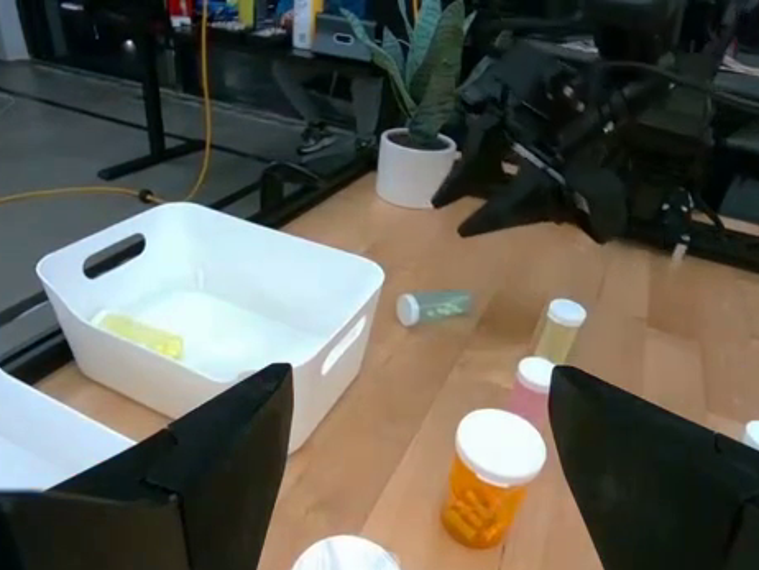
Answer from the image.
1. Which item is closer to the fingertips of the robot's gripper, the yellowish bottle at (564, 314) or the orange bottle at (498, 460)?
orange bottle
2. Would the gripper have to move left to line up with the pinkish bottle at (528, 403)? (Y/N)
N.
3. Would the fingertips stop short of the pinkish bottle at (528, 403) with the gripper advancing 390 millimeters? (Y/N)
N.
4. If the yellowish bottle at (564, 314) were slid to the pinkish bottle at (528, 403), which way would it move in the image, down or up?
down
